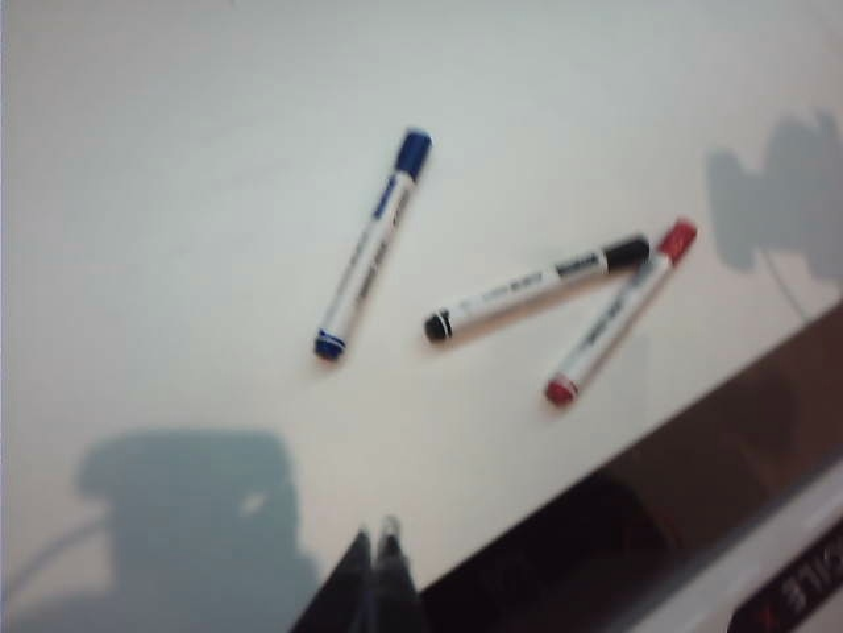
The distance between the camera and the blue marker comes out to 32 cm.
